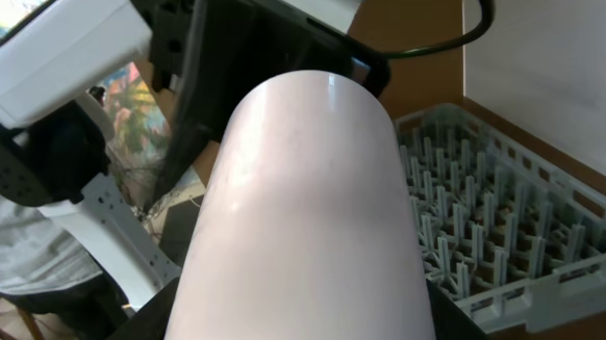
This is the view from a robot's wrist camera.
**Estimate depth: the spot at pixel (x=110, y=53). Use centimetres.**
Estimated at 23.5 centimetres.

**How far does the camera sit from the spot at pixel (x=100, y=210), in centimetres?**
35.3 centimetres or so.

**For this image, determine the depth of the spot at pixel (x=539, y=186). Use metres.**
Maybe 0.571 metres.

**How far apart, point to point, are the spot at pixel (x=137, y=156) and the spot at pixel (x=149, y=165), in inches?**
Around 4.2 inches.

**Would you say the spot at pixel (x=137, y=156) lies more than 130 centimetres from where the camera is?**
Yep.

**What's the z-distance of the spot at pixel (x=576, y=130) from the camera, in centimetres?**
Depth: 65.2 centimetres.

